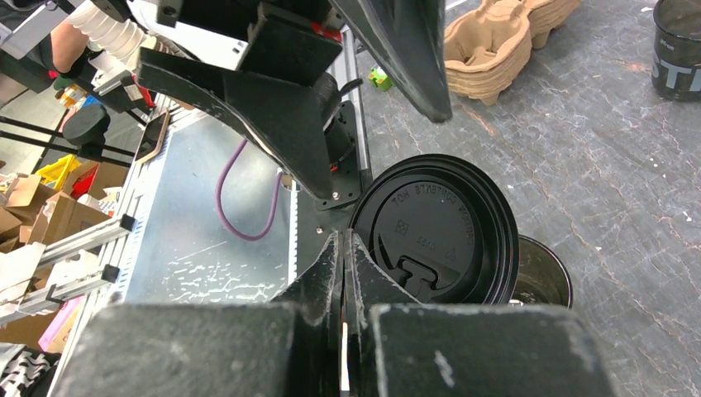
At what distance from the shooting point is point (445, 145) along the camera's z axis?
0.472m

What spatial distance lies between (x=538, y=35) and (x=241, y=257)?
0.508 metres

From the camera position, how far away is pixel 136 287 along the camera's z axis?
61.2 centimetres

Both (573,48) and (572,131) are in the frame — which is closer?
(572,131)

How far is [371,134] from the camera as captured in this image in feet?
1.780

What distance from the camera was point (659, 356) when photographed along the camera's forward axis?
0.279m

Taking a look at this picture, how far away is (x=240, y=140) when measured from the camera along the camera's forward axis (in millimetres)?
692

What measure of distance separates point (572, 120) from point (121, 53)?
0.822 metres

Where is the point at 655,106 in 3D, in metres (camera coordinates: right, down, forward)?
(0.325, -0.099, 0.374)

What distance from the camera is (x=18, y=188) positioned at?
1894 mm

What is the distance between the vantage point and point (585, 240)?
13.48 inches

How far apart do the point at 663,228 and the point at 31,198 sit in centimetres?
245.3

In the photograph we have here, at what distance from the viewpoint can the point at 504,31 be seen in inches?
17.01

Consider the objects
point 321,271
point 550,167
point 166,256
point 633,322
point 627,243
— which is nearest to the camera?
point 321,271

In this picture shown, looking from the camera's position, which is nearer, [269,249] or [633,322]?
[633,322]

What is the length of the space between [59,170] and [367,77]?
9.473ft

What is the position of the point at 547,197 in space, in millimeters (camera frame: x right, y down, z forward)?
(212, -3, 378)

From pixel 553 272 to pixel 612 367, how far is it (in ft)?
0.330

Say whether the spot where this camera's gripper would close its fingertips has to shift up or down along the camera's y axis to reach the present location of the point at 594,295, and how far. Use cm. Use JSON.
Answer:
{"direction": "down", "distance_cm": 6.9}

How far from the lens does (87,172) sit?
2443mm

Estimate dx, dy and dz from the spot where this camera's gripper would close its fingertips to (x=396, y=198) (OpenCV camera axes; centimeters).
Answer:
(2.3, -1.7, 1.4)

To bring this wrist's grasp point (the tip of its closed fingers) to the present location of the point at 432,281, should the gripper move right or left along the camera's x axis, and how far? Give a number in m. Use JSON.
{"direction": "right", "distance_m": 0.040}

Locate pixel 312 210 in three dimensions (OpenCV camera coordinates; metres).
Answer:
(-0.053, 0.015, 0.515)

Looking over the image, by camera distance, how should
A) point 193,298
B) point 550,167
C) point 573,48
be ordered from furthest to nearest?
point 193,298 > point 573,48 > point 550,167

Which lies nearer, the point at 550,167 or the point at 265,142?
the point at 265,142

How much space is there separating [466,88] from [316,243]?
0.897 feet

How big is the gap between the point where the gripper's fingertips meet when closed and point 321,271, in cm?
5.1
